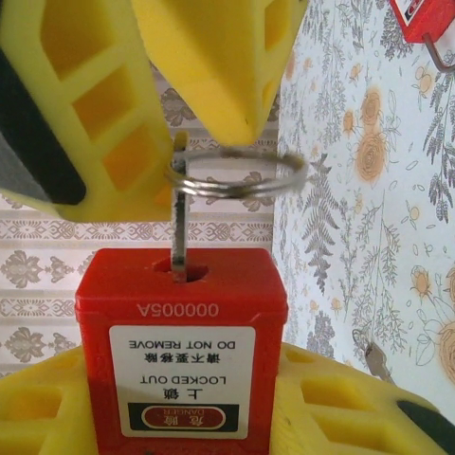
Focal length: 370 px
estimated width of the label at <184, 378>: 2.6 cm
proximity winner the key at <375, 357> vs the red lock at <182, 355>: The red lock
